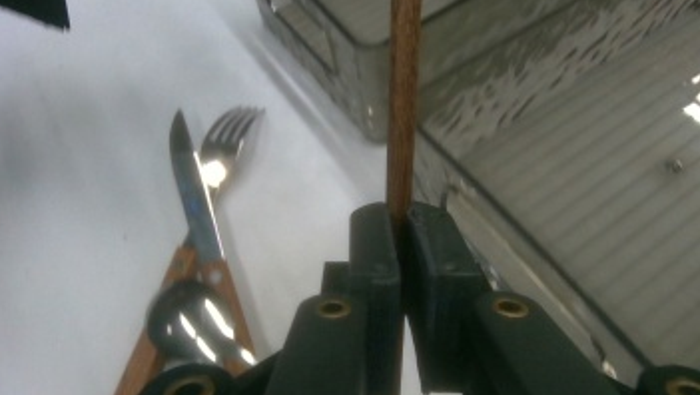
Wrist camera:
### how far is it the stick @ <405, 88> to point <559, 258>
16.9 centimetres.

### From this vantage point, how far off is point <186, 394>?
5.7 centimetres.

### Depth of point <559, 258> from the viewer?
21.6 centimetres.

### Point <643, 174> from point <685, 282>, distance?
6.1 centimetres.

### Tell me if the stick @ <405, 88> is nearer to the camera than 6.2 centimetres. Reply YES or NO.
NO.

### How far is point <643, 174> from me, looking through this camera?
23.3 centimetres.

